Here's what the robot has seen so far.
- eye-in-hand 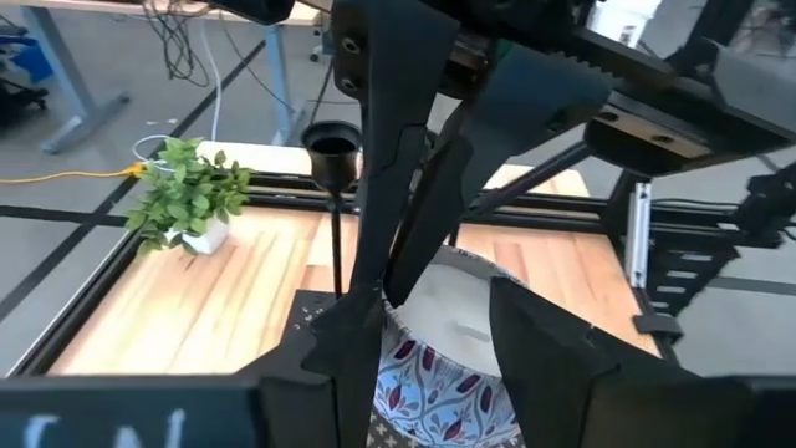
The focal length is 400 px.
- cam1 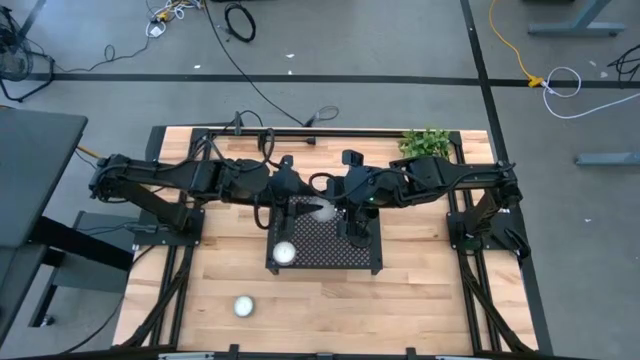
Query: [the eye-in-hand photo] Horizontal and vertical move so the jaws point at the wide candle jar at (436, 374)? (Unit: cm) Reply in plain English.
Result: Roughly 0.1cm left and 1.6cm down.
